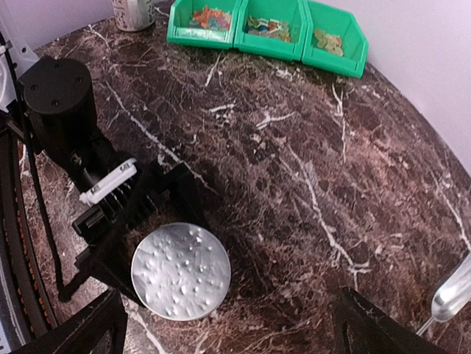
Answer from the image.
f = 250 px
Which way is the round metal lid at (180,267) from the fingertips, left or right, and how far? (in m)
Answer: 0.039 m to the left
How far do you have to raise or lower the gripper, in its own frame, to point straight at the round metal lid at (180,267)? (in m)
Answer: 0.061 m down
